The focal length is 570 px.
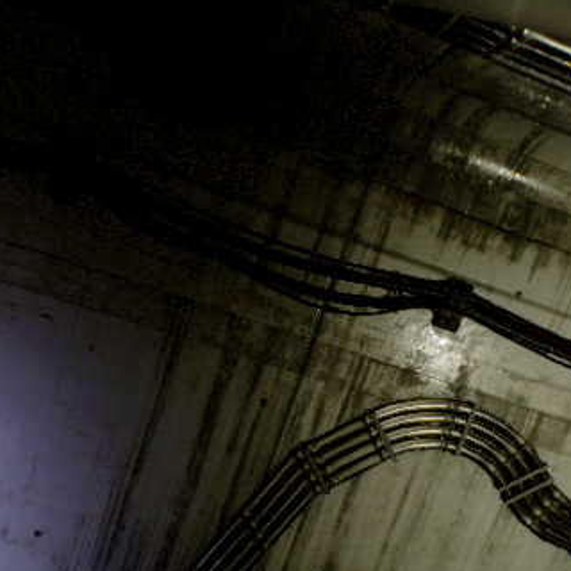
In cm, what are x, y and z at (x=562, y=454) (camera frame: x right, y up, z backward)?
(236, -144, -467)

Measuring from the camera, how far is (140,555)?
4538 mm

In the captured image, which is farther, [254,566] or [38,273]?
[254,566]

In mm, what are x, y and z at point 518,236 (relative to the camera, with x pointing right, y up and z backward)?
(1826, 370, -4423)

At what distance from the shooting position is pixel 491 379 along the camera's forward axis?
455 centimetres

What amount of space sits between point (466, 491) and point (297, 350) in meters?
1.91

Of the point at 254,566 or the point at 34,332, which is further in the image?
the point at 254,566

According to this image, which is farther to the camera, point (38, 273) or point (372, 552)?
point (372, 552)

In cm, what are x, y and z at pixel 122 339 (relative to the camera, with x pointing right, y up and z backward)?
(-122, -42, -433)

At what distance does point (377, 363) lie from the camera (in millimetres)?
4474

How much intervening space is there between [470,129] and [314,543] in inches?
137

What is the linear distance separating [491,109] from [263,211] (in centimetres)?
174

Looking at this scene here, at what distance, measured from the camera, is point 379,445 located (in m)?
4.47

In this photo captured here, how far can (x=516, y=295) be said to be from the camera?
4.48 meters

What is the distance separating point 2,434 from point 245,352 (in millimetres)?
1932

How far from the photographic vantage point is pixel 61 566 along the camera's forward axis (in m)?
4.51

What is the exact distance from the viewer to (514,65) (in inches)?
114

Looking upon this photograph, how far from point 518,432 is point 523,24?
3.44 metres

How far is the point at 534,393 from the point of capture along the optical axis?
4.58m

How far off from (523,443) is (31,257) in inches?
161

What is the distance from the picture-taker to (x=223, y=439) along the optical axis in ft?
14.7
